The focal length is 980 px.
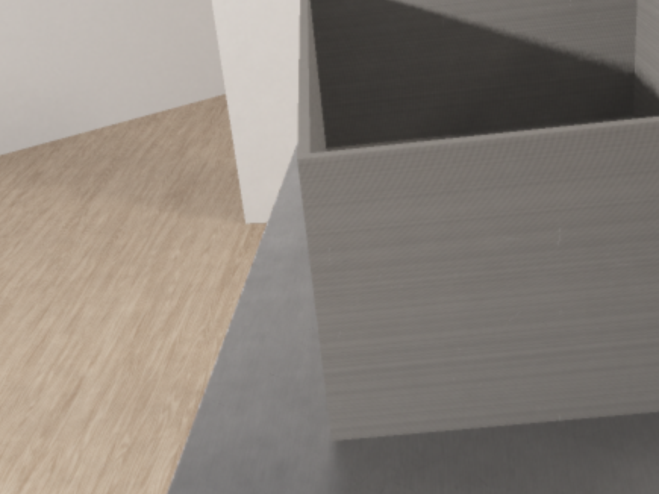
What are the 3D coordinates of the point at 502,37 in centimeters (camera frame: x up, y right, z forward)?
(25.2, 20.7, 118.5)

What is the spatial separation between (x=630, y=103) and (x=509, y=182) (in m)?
0.667

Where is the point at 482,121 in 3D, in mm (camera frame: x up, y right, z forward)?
(156, 191, 1232)

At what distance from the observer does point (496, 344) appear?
26.78 inches

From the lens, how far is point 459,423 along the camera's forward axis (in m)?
0.709

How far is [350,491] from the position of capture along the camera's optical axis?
0.662m

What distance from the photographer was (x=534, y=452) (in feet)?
2.234

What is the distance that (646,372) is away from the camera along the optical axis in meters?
0.693

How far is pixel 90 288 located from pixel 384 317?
6.223 ft

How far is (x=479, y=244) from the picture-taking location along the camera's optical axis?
0.646 metres

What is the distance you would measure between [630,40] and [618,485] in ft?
2.303

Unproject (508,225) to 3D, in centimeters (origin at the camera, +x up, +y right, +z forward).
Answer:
(1.4, 11.6, 64.0)

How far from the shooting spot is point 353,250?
0.645 meters

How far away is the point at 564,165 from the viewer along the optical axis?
622mm

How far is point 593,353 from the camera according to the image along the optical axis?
68.5 cm

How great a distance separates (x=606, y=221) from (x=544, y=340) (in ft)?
0.310
